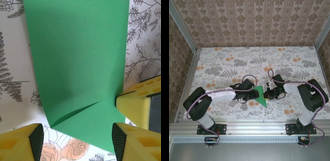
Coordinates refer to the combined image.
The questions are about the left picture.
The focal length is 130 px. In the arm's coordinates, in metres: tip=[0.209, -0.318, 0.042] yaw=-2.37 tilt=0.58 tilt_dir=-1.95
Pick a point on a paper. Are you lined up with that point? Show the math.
Paper: at (77, 60)
Going straight down, the gripper lands at: (61, 113)
Error right in the picture ≈ 0.017 m
Error up in the picture ≈ 0.046 m
Picture right, in the arm's axes = (cos(yaw), sin(yaw)) = (cos(-2.37), sin(-2.37)) = (-0.717, -0.697)
Picture up, in the arm's axes = (-sin(yaw), cos(yaw)) = (0.697, -0.717)
Move = error right × picture right + error up × picture up = 0.017 × (-0.717, -0.697) + 0.046 × (0.697, -0.717) = (0.020, -0.045) m
Goal = tip + move = (0.209, -0.318) + (0.020, -0.045) = (0.229, -0.363) m
Distance to move = √(0.020² + (-0.045)²) = 0.049 m
Lined up (within 0.02 m)? 0.049 ≥ 0.02, so no
